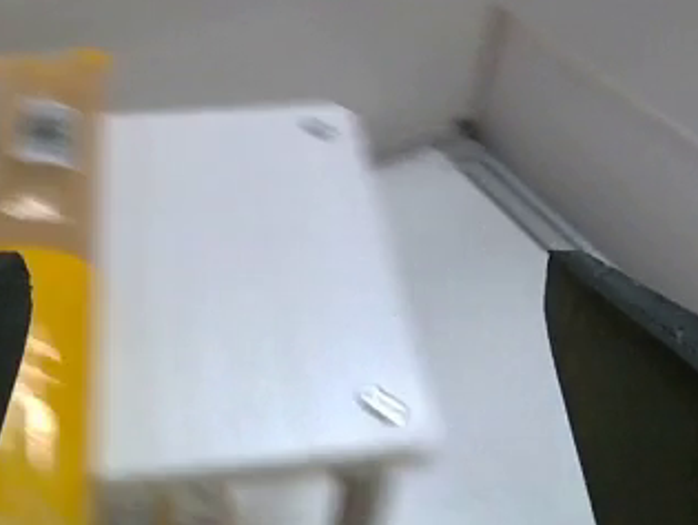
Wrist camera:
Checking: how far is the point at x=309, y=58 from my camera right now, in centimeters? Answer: Roughly 80.0 cm.
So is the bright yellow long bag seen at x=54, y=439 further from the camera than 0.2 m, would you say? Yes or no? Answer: Yes.
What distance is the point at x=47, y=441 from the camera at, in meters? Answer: Maybe 0.283 m.
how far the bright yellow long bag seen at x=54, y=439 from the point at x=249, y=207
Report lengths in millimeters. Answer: ~149 mm
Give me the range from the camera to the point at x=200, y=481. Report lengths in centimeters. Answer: Roughly 31.6 cm.
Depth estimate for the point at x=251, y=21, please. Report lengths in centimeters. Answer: Looks like 73.0 cm.
